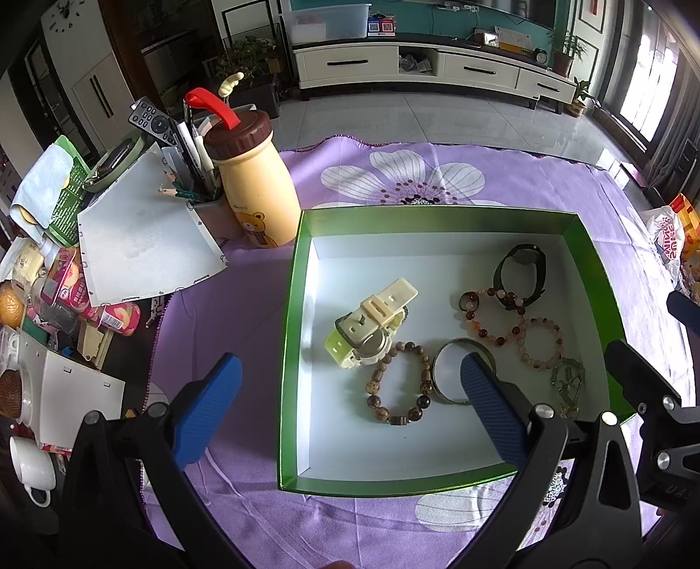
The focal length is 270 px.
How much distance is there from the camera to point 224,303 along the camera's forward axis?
0.26 metres

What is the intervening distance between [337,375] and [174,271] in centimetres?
18.3

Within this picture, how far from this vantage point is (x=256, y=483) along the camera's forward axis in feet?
0.56

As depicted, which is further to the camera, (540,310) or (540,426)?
(540,310)

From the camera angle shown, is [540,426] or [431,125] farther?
[431,125]

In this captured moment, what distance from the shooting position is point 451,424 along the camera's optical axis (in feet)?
0.61

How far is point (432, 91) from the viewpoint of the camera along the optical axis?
1.39 meters

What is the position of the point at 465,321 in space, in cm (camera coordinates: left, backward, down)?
(-10.7, -23.2, 4.0)

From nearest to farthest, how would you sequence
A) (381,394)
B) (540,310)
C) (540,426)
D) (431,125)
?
1. (540,426)
2. (381,394)
3. (540,310)
4. (431,125)

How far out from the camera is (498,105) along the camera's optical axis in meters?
1.35

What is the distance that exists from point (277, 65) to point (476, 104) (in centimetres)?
129.1

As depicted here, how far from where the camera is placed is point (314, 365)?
22.2cm

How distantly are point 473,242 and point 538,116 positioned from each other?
1.99 m

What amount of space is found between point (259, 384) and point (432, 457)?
16.1 cm

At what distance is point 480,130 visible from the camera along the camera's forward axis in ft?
3.88

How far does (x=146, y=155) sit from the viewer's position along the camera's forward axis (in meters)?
0.24

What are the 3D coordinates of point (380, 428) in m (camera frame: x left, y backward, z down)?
(-0.025, -0.192, 0.121)

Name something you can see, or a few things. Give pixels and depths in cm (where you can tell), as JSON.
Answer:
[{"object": "pen holder", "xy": [220, 219], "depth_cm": 26.8}, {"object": "green box", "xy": [290, 349], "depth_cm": 17.0}, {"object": "black watch", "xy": [521, 271], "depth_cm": 24.9}, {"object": "cream watch", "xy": [369, 323], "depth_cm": 17.8}, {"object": "brown bead bracelet", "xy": [395, 383]}, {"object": "cream bottle", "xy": [255, 184], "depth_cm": 22.2}]
